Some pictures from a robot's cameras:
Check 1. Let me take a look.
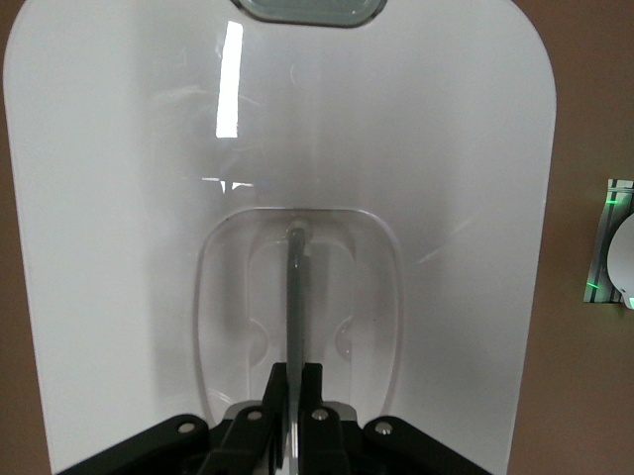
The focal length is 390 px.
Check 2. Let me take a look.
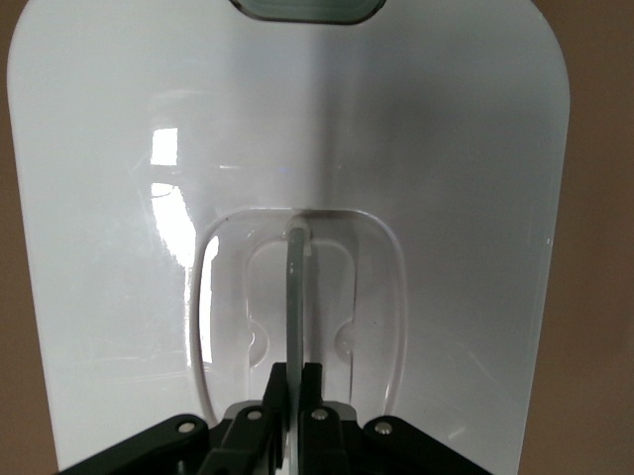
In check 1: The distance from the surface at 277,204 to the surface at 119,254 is 7 cm.
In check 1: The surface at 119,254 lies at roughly 17 cm from the camera.
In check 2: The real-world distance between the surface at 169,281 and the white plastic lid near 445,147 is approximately 15 cm.
